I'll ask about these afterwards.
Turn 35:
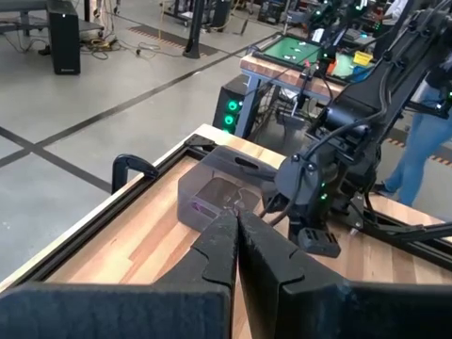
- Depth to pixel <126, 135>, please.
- Approximately 2.3m.
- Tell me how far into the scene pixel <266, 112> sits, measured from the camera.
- Approximately 2.6m.
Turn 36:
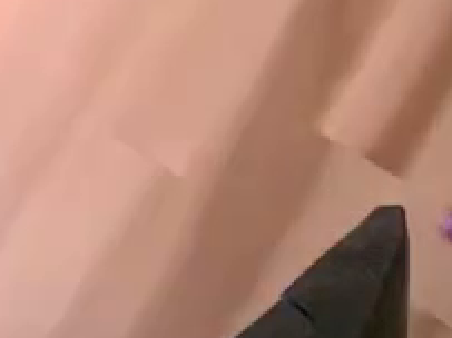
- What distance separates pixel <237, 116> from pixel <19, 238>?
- Approximately 0.1m.
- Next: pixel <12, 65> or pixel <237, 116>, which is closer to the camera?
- Pixel <237, 116>.
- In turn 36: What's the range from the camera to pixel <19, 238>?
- Approximately 0.4m.
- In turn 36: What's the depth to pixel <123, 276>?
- Approximately 0.3m.
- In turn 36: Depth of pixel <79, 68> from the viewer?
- Approximately 0.4m.
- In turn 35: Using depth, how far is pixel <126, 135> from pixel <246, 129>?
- Approximately 1.0m.
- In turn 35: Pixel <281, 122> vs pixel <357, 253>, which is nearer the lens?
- Pixel <357, 253>.
